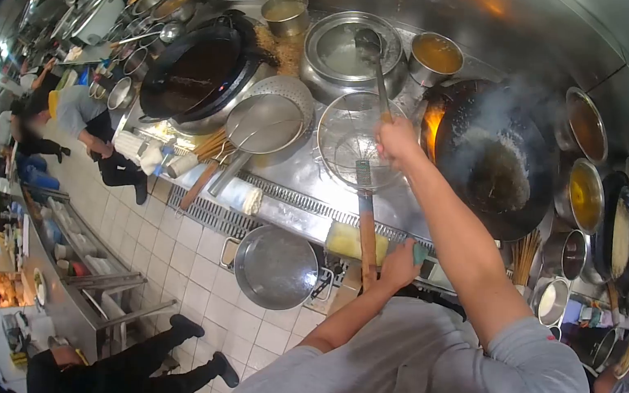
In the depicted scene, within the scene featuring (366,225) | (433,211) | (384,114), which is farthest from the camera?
(366,225)

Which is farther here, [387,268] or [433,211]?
[387,268]

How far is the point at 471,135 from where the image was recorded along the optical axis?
646 mm

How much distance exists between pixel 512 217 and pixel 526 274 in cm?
19.6

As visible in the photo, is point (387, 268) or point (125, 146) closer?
point (387, 268)

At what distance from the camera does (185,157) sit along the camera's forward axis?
2.301 feet

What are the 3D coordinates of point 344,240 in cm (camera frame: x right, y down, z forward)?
(8.0, 11.7, 65.5)

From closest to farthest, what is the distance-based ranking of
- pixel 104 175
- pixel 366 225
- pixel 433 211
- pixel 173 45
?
1. pixel 433 211
2. pixel 366 225
3. pixel 173 45
4. pixel 104 175

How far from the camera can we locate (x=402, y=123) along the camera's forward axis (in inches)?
17.00

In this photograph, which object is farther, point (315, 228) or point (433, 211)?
point (315, 228)

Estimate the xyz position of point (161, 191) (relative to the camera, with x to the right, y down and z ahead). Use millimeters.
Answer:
(-1172, -34, 1663)

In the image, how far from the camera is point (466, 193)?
2.069 feet

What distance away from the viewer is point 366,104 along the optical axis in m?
0.689

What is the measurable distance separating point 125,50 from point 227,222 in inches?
49.61

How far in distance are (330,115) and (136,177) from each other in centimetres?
166.1

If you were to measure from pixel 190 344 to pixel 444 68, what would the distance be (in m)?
2.118

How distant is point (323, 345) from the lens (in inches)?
15.89

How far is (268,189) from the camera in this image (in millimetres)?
813

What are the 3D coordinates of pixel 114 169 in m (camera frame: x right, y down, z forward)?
(-1.358, -0.178, 1.290)

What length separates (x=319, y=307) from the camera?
4.655 feet

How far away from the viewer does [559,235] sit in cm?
53.9

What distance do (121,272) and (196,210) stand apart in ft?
3.087

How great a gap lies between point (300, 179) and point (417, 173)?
0.462 metres
